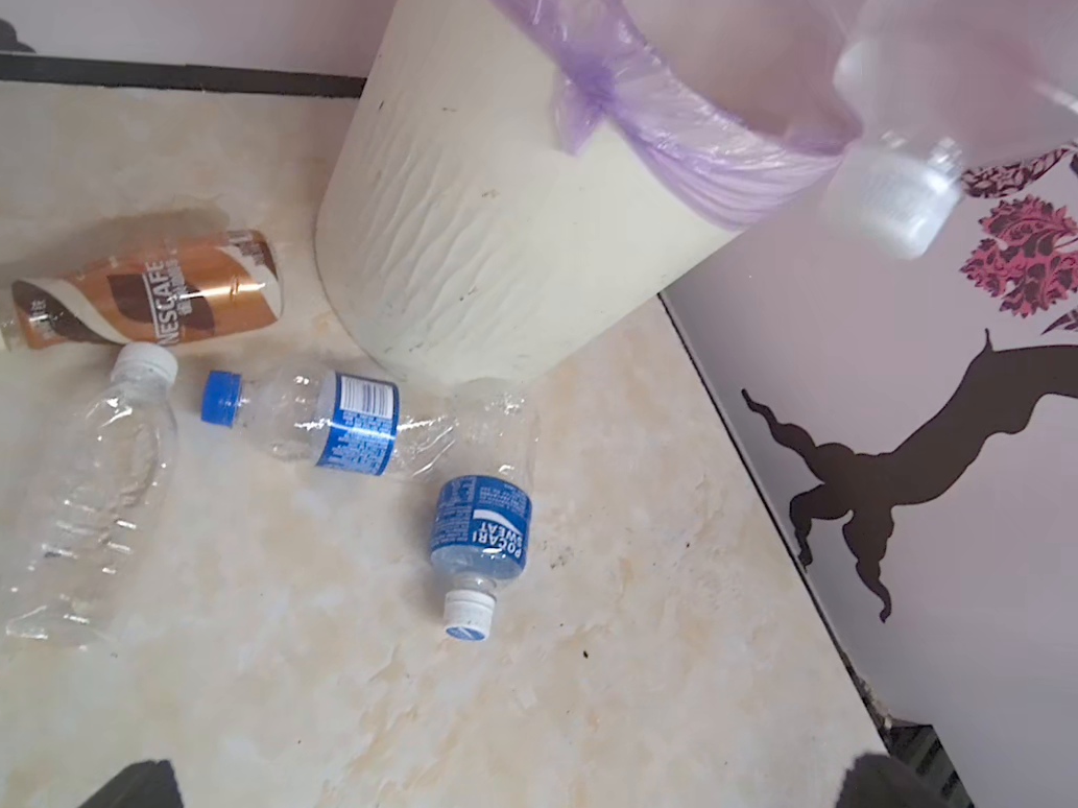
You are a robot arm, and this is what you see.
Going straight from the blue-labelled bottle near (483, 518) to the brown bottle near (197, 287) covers 21 centimeters.
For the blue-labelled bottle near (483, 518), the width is 6 centimeters.
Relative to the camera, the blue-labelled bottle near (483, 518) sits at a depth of 44 centimeters.
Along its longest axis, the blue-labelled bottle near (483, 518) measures 16 centimeters.
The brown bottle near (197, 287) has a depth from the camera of 40 centimeters.
